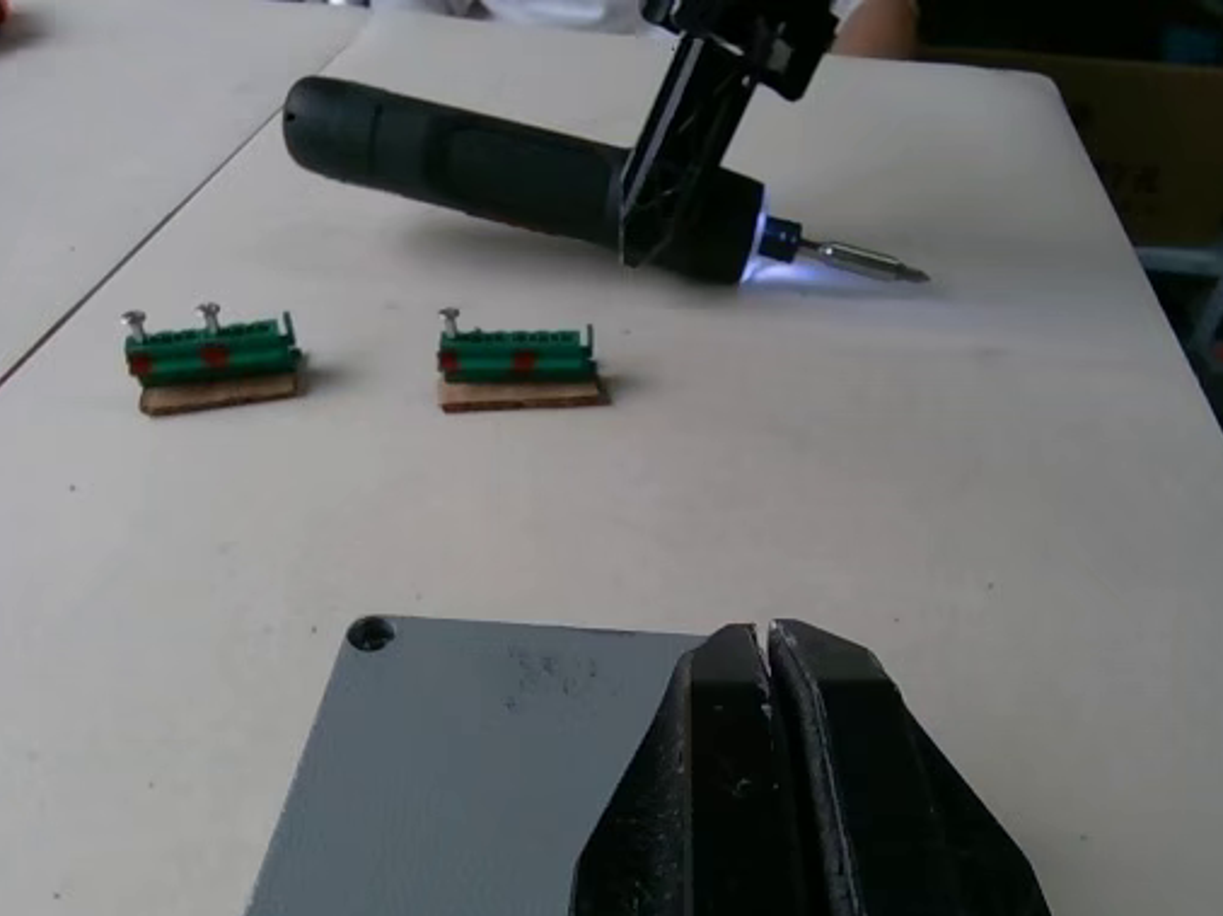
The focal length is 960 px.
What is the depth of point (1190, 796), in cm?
21.4
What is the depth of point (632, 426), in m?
0.29
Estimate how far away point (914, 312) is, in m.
0.34
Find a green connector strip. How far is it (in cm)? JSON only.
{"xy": [242, 349], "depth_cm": 28.7}
